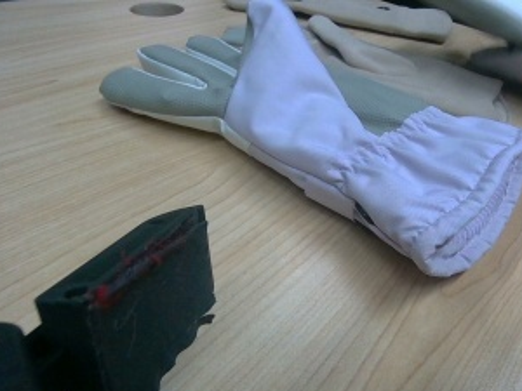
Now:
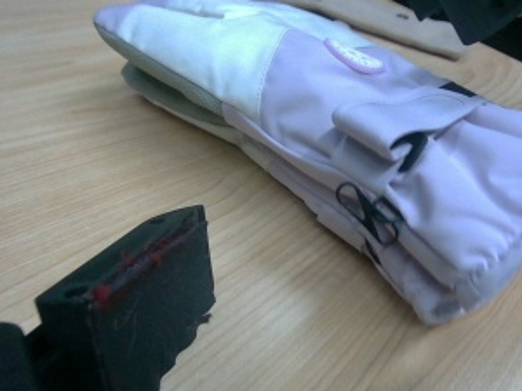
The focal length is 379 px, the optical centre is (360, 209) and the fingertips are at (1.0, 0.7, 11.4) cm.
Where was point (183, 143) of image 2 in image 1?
[169, 142]
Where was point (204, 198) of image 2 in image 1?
[195, 191]
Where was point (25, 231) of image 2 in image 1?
[12, 238]
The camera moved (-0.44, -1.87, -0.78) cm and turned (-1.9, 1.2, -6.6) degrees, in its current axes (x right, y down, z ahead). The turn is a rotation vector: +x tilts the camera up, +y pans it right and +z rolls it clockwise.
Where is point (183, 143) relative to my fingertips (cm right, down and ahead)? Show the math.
Match in image 1: (169, 142)
Lens distortion: small
Without the rotation = (169, 142) rotated by (1.9, -1.2, 6.6) degrees = (167, 106)
Shift in y = 106 − 143 = -37 px
Pixels from centre = 106 − 209 = -103 px
Depth = (focal length × move down − pixels from centre × move ahead) ÷ shift = (379 × (-1.87) − (-103) × (-0.78)) ÷ (-37) = (-708.73 − 80.34) ÷ (-37) = -789.07 ÷ (-37) = 21.3 cm
Right of the camera = (x − centre x) × depth ÷ focal length = (183 − 360) × 21.3 ÷ 379 = -9.9 cm
Down from the camera = (y − centre y) × depth ÷ focal length = (143 − 209) × 21.3 ÷ 379 = -3.7 cm
Offset = (right, down, depth) − fingertips = (-9.9, -3.7, 21.3) − (1.0, 0.7, 11.4) = (-10.9, -4.4, 9.9) cm
If I closed now, would that point be between the fingertips? no
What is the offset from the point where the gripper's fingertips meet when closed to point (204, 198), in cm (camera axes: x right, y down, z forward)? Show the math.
Match in image 1: (195, 191)
Lens distortion: small
Without the rotation = (195, 191) rotated by (1.9, -1.2, 6.6) degrees = (189, 159)
Shift in y = 159 − 198 = -39 px
Pixels from centre = 159 − 209 = -50 px
Depth = (focal length × move down − pixels from centre × move ahead) ÷ shift = (379 × (-1.87) − (-50) × (-0.78)) ÷ (-39) = (-708.73 − 39) ÷ (-39) = -747.73 ÷ (-39) = 19.2 cm
Right of the camera = (x − centre x) × depth ÷ focal length = (204 − 360) × 19.2 ÷ 379 = -7.9 cm
Down from the camera = (y − centre y) × depth ÷ focal length = (198 − 209) × 19.2 ÷ 379 = -0.6 cm
Offset = (right, down, depth) − fingertips = (-7.9, -0.6, 19.2) − (1.0, 0.7, 11.4) = (-8.9, -1.3, 7.8) cm
If I closed now, would that point be between the fingertips? no
